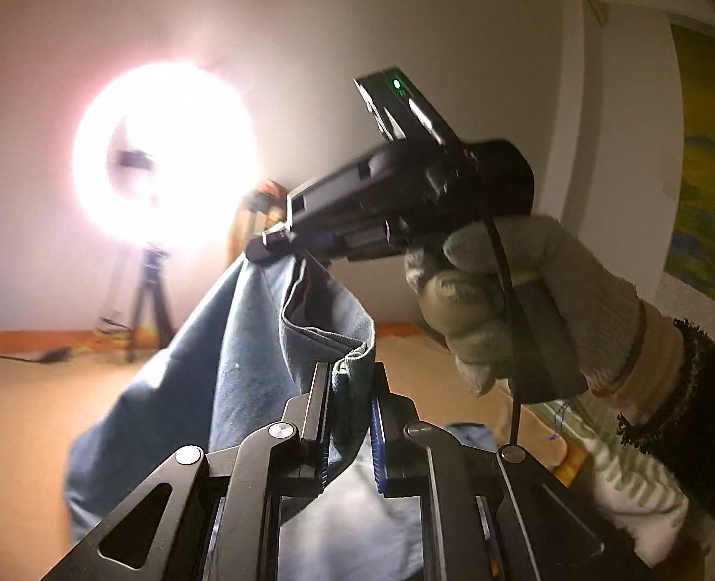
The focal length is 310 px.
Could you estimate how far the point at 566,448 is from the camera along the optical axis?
0.447 m

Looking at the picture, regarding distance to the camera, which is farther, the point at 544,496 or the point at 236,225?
the point at 236,225

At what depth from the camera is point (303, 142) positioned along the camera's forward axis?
52.4 centimetres

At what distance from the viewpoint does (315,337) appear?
0.411 ft

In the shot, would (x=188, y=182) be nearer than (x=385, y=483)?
No

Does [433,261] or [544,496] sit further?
[433,261]

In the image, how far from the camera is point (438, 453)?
68 millimetres

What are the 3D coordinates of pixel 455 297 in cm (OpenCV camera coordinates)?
(3.5, 0.2, 10.5)

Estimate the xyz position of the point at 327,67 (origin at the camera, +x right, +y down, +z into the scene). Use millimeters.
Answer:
(-56, -429, 477)

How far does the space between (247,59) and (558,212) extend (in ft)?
3.779

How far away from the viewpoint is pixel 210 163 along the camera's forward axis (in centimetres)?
44.3

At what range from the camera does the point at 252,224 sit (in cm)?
48.9

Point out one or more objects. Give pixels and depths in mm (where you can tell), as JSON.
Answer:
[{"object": "mat", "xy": [18, 409]}, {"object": "pants", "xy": [237, 375], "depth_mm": 131}]

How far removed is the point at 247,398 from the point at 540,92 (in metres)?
1.266

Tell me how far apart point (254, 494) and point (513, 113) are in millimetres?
1097

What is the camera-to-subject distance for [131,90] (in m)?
0.302

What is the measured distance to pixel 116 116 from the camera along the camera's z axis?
1.011 ft

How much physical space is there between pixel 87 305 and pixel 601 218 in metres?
1.745
